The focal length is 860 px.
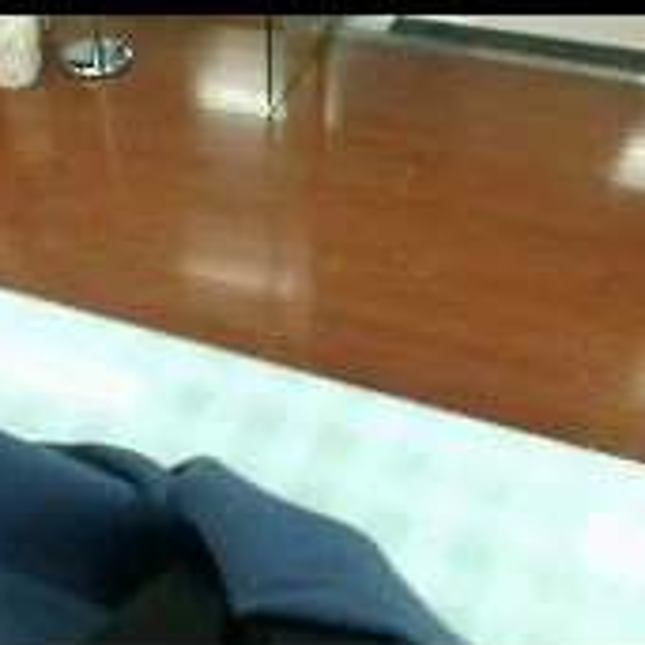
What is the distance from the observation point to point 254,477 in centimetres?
82.6

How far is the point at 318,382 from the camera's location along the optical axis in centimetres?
91.4

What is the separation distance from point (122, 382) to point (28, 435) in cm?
11.4

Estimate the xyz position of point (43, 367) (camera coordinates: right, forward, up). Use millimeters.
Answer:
(-303, 915, -49)

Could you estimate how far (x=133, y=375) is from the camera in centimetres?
91.3

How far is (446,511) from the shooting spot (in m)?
0.809

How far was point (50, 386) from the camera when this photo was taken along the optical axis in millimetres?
896

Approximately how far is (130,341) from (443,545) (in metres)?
0.405

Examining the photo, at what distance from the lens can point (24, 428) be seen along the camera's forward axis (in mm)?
854

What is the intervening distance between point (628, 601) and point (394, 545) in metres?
0.199

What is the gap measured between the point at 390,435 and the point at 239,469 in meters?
0.155

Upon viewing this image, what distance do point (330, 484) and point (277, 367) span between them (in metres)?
0.159

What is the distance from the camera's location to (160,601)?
0.466ft

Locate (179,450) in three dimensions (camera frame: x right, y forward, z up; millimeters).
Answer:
(-142, 843, -127)

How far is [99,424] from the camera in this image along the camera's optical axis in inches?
33.98

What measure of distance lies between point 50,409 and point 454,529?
0.422 metres

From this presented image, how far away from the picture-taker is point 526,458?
2.815ft

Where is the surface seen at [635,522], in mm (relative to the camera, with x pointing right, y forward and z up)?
(283, 812, -183)
